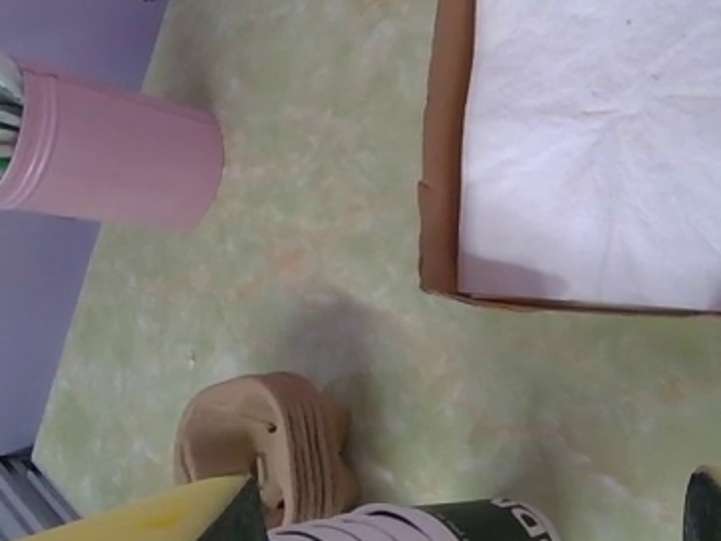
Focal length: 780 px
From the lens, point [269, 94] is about sixty centimetres away.
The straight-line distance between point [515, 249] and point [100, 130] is thirty-one centimetres.
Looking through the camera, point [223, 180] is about sixty-three centimetres away.
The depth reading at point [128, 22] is seventy-seven centimetres.
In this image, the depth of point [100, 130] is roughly fifty-six centimetres.
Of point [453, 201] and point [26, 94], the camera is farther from point [26, 94].
